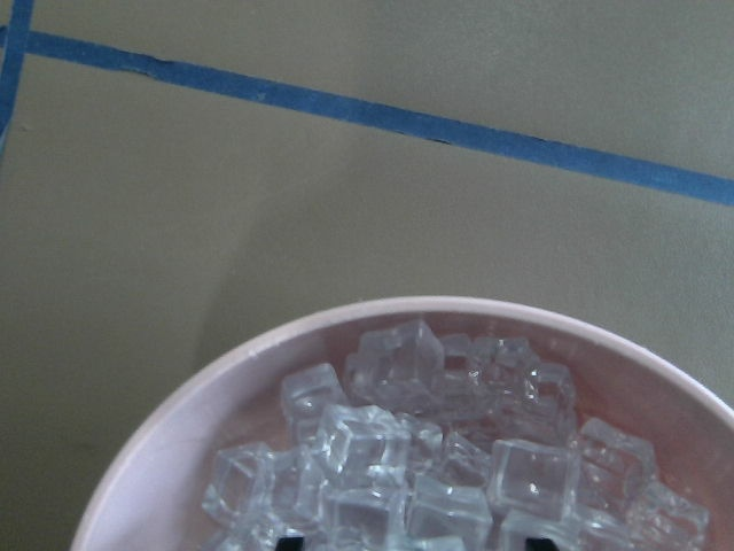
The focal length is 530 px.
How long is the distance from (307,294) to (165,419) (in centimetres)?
10.2

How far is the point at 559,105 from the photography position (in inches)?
8.47

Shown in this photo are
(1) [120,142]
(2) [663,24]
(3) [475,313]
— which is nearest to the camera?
(3) [475,313]

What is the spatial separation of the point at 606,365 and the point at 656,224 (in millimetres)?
96

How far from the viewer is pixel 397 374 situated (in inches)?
6.87

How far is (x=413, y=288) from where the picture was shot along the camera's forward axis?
0.738 ft

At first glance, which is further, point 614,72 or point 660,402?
point 614,72

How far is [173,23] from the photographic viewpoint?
0.227 meters

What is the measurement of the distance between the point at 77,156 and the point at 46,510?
0.535 ft

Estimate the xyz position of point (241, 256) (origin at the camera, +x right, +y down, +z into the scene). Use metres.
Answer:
(-0.055, -0.007, 0.230)

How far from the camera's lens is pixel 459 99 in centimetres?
21.9

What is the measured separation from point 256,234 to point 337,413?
0.092 meters

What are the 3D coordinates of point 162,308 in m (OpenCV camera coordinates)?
(-0.091, 0.015, 0.235)

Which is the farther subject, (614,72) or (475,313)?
(614,72)

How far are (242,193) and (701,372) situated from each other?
0.672 ft

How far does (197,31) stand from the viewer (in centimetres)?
22.6

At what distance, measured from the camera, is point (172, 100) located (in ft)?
0.752

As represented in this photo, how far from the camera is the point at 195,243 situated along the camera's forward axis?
0.761 feet

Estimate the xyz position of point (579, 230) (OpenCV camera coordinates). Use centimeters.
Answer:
(8.6, -1.8, 21.7)

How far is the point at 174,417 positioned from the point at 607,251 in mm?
174

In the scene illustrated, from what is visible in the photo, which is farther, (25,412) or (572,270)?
(25,412)

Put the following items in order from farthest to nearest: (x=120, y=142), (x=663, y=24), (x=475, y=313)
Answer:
1. (x=120, y=142)
2. (x=663, y=24)
3. (x=475, y=313)

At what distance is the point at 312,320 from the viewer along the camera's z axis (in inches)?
5.06
